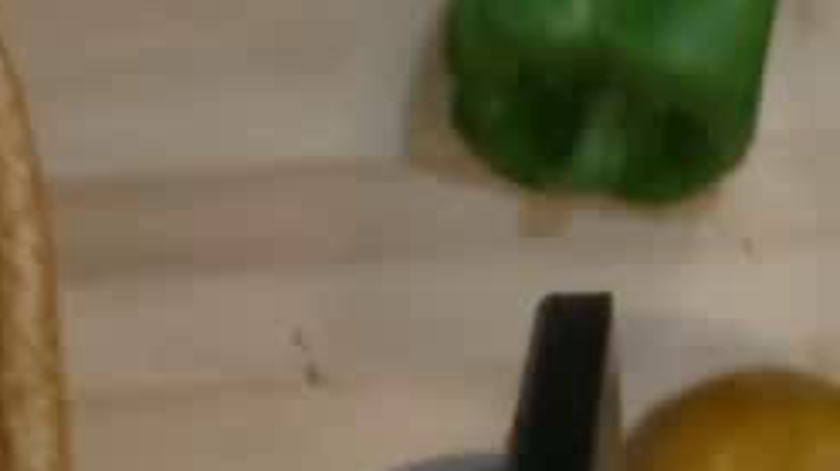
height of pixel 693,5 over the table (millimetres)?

It's 64mm up.

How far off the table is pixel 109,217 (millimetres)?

Its height is 0mm.

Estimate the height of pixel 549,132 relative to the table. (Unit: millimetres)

Its height is 29mm.

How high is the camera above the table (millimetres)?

It's 402mm up.

